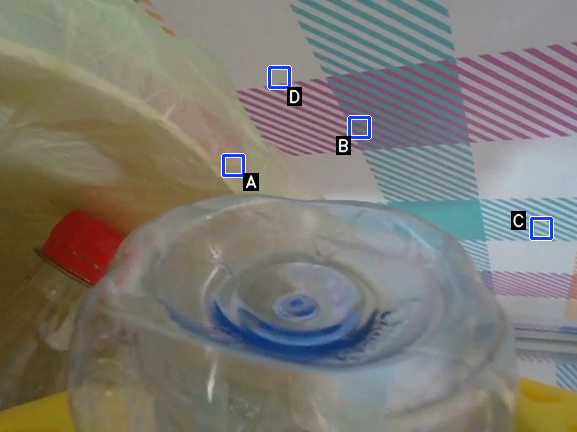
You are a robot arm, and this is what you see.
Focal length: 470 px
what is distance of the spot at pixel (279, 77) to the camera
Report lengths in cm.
33.4 centimetres
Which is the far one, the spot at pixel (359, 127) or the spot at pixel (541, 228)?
the spot at pixel (541, 228)
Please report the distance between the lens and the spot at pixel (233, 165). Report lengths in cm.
13.4 centimetres
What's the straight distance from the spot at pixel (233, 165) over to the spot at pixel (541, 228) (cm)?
40.9 centimetres
